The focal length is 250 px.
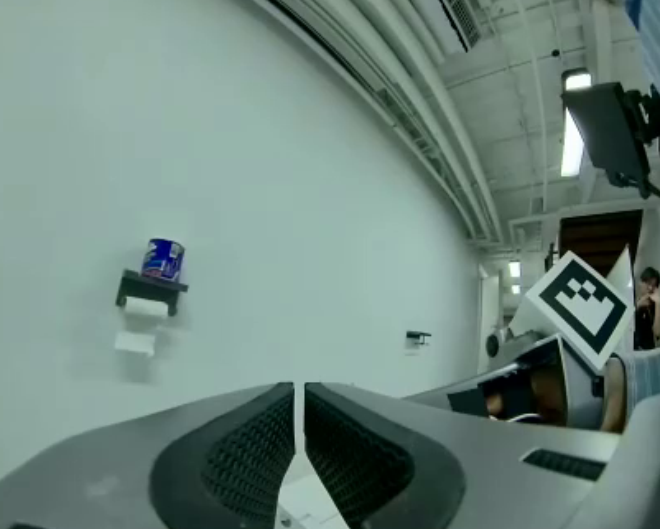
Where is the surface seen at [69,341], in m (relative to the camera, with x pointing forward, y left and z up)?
(0.417, 0.652, -0.204)

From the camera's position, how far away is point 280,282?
973mm

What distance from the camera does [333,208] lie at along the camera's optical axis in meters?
1.276

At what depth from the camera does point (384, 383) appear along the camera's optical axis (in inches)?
61.49

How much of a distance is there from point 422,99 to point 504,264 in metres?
4.291

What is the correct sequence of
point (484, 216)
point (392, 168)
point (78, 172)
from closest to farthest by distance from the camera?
1. point (78, 172)
2. point (392, 168)
3. point (484, 216)

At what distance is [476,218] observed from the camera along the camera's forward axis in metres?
3.500

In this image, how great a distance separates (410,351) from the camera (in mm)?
1905

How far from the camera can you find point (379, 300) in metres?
1.554

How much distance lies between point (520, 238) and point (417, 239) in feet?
10.281

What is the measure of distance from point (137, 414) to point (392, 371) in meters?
1.530

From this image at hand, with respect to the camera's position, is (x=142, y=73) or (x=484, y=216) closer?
(x=142, y=73)

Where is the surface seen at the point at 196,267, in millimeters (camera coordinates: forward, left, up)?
(715, 420, -11)

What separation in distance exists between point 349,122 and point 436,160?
1380mm

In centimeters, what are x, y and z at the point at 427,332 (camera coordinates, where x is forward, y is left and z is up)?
(219.3, -89.1, -61.1)

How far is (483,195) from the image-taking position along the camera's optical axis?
2.735 metres

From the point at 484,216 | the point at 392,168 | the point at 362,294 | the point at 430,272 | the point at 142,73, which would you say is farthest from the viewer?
the point at 484,216

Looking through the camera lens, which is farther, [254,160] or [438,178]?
[438,178]

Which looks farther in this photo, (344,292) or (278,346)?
(344,292)

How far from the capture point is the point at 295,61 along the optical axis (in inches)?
45.75

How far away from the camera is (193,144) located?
0.720 meters

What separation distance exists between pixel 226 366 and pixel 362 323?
0.833 meters

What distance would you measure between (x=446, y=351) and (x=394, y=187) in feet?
6.472
